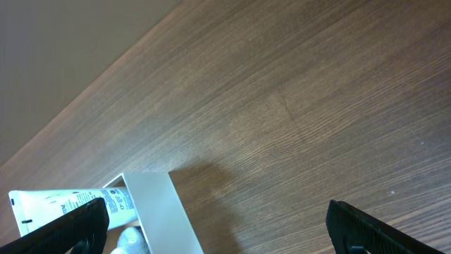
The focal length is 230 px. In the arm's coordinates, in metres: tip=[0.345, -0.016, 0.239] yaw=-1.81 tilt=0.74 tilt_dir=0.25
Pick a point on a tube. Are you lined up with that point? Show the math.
Tube: pixel (39, 205)
Where the gripper would land if it went straight down: (294, 185)
Error right in the picture ≈ -0.240 m
Error up in the picture ≈ -0.019 m
Picture right, in the arm's axes = (cos(yaw), sin(yaw)) = (cos(-1.81), sin(-1.81)) = (-0.237, -0.972)
Picture up, in the arm's axes = (-sin(yaw), cos(yaw)) = (0.972, -0.237)
Move = error right · picture right + error up · picture up = -0.240 · (-0.237, -0.972) + (-0.019) · (0.972, -0.237) = (0.038, 0.238) m
New position = tip + move = (0.345, -0.016) + (0.038, 0.238) = (0.383, 0.222) m
Distance to move = √(0.038² + 0.238²) = 0.241 m
Lined up (within 0.02 m)? 0.241 ≥ 0.02, so no
